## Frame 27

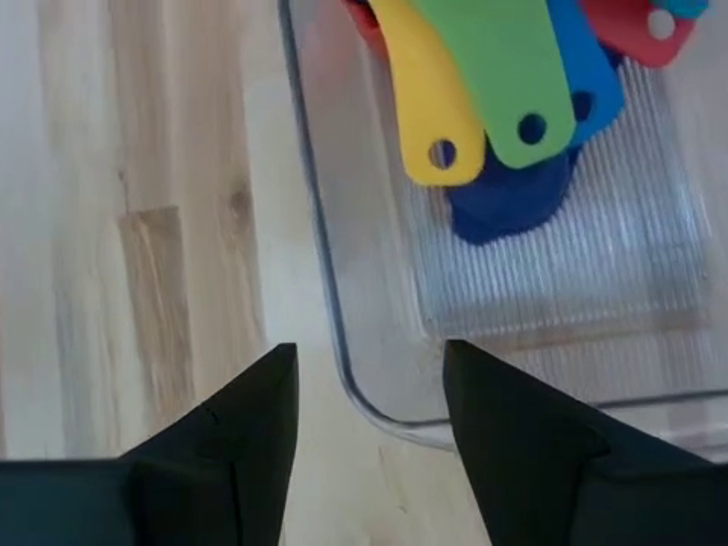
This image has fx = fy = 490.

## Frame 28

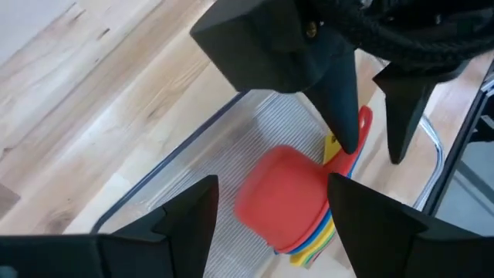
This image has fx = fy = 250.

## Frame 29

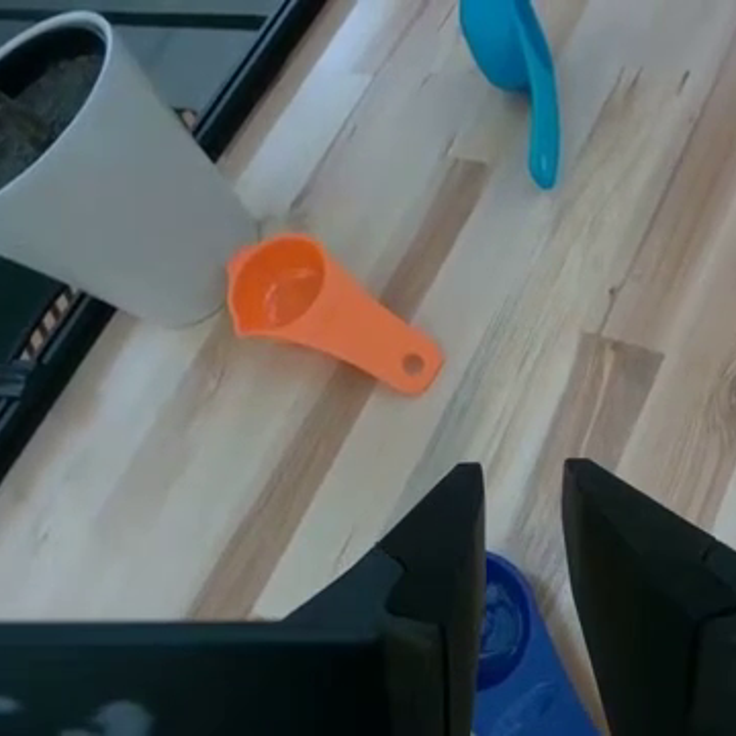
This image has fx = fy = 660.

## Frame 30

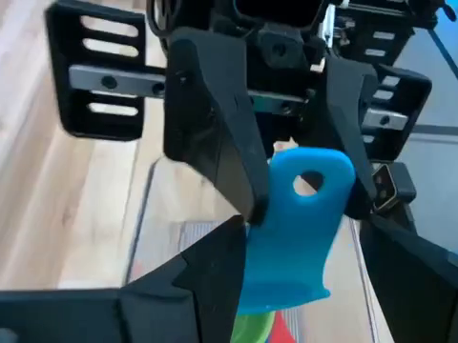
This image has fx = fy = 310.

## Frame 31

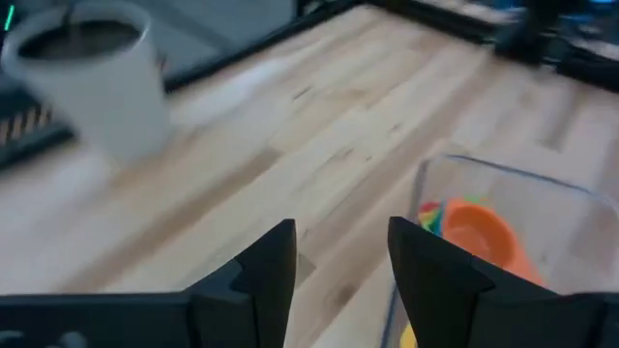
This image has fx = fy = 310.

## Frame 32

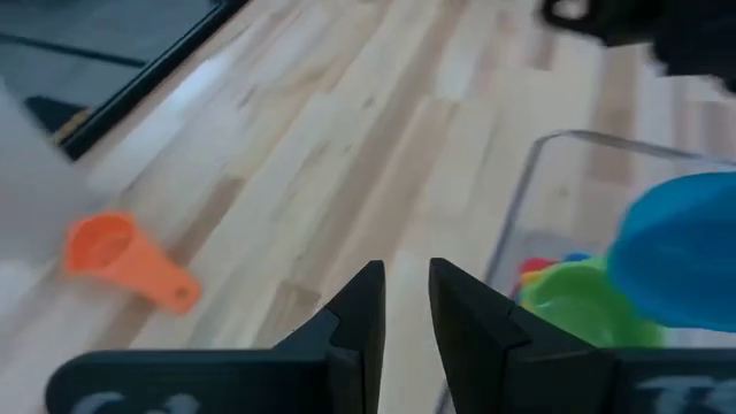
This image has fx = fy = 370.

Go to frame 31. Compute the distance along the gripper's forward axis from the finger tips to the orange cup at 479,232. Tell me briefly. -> Close to 137 millimetres.
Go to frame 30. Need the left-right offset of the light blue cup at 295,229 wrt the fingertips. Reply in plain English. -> 3 millimetres to the left to line up with the light blue cup at 295,229.
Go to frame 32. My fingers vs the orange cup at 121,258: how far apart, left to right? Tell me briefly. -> About 227 millimetres to the left.
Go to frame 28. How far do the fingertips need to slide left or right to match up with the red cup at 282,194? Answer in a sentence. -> It comes to 15 millimetres to the right.
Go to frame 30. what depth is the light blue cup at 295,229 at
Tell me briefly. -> About 104 millimetres.
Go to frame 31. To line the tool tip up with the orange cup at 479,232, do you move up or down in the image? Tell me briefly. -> Down, in the image.
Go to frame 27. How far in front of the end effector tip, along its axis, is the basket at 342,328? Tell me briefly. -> About 125 millimetres.
